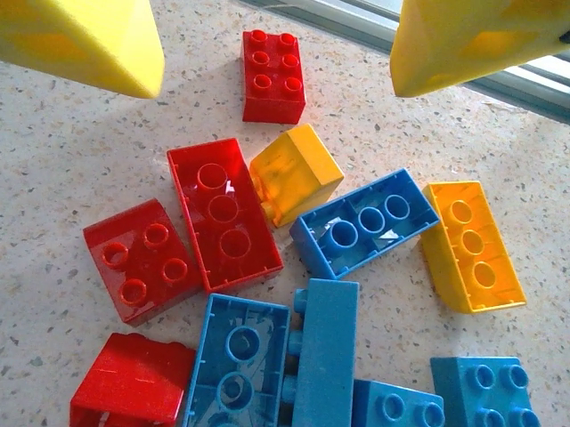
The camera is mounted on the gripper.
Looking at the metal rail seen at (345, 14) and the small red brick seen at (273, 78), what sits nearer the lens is the small red brick.
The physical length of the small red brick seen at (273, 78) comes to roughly 5.1 cm.
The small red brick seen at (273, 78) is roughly 3.1 cm across.
